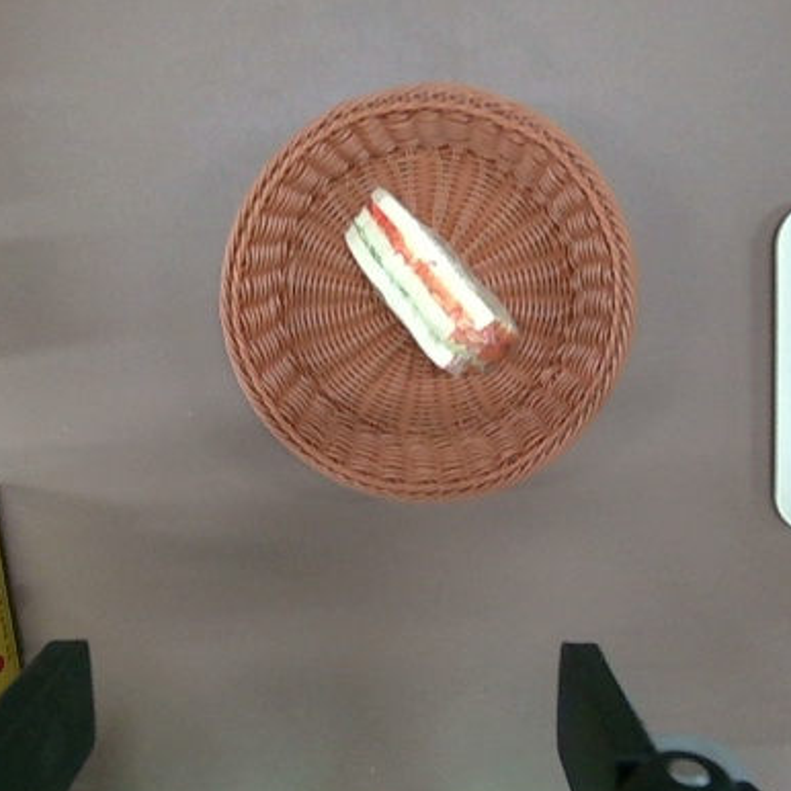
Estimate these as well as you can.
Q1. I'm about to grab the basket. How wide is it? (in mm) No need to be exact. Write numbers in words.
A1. two hundred eighty-nine millimetres

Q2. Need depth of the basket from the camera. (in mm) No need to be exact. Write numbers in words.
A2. six hundred twenty millimetres

